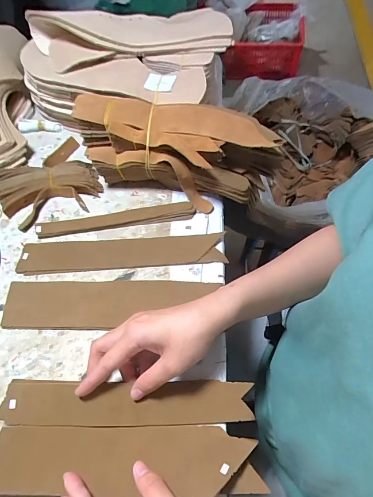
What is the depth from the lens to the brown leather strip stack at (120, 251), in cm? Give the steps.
Opposite edges: (18, 260), (215, 247)
True span across the view ≈ 23.3 cm
Span in pixels = √((215 - 18)² + (260 - 247)²) = 197 px
Focal length ≈ 320 px
Distance from the camera = focal length × true span / span in pixels = 320 × 23.3 / 197 = 37.8 cm
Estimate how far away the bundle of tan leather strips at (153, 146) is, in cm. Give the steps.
Opposite edges: (75, 120), (283, 141)
True span across the view ≈ 25.3 cm
Span in pixels = √((283 - 75)² + (141 - 120)²) = 209 px
Distance from the camera = focal length × true span / span in pixels = 320 × 25.3 / 209 = 38.7 cm
